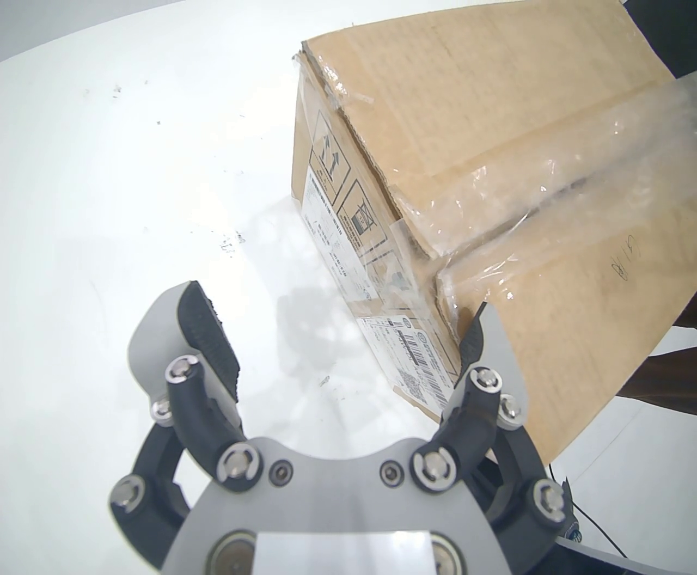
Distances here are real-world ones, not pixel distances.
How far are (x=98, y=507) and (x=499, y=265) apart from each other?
379 mm

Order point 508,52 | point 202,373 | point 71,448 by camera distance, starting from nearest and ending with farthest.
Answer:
1. point 202,373
2. point 508,52
3. point 71,448

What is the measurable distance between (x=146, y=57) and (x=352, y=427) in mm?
446

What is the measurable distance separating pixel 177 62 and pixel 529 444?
0.41m

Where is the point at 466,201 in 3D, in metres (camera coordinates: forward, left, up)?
(0.125, -0.062, 0.043)

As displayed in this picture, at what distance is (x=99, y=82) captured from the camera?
0.777ft

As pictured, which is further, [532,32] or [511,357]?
[532,32]

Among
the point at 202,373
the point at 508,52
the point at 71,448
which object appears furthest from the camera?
the point at 71,448

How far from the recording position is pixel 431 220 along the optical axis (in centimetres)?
11.7

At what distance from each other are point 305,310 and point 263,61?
0.28m

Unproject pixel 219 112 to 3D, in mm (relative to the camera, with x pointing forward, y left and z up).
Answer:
(262, 125, 185)

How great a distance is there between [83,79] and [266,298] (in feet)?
0.96

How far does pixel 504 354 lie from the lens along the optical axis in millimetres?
92

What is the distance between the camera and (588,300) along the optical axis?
0.14 meters

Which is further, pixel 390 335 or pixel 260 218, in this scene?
pixel 260 218

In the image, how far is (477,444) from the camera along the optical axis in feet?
0.21

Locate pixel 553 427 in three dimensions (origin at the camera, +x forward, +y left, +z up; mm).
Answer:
(129, -112, -72)

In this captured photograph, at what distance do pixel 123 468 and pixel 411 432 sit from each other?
0.940 ft

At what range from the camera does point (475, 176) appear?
0.13m

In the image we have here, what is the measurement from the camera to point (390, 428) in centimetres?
28.0

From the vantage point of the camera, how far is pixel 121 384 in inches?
8.93

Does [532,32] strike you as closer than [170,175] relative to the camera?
Yes

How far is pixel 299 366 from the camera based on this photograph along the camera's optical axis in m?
0.26
